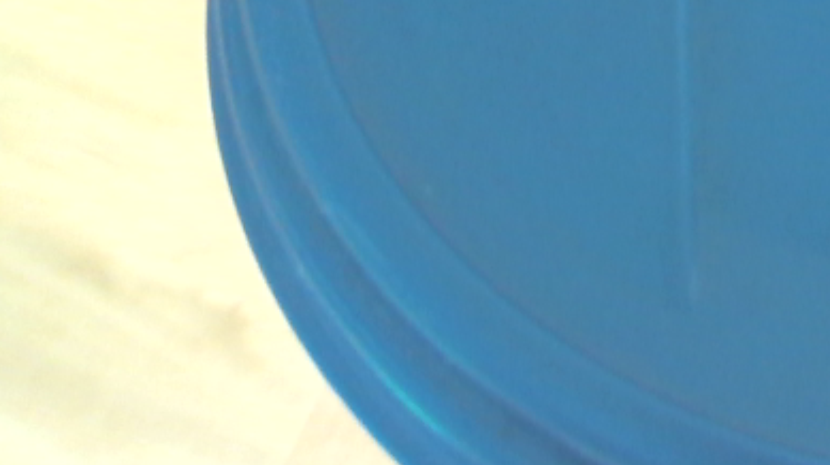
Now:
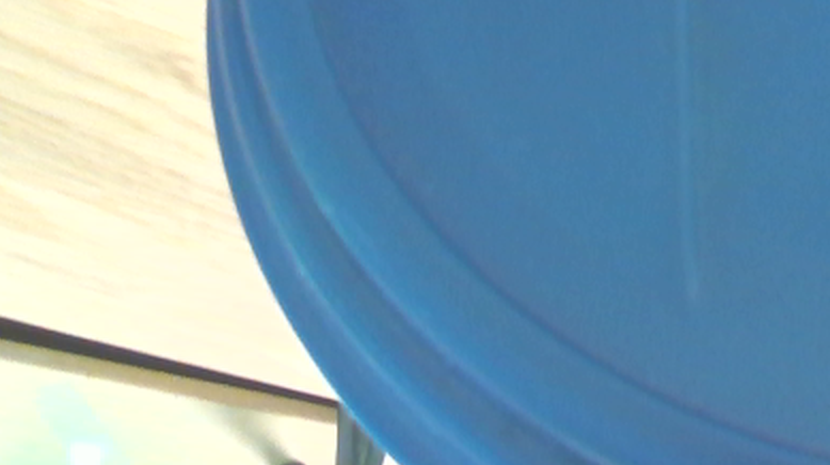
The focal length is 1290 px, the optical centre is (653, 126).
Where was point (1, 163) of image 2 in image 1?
out of view
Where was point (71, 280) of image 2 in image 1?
out of view
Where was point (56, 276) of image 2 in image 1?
out of view
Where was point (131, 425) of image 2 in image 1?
out of view
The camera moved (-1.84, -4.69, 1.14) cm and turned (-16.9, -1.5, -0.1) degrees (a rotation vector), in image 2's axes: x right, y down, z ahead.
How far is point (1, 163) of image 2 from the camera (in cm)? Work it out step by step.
Same point in image 1: out of view, so can't triangulate
Depth ~ 36.4 cm
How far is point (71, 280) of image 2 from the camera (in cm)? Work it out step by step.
Same point in image 1: out of view, so can't triangulate
Depth ~ 38.9 cm
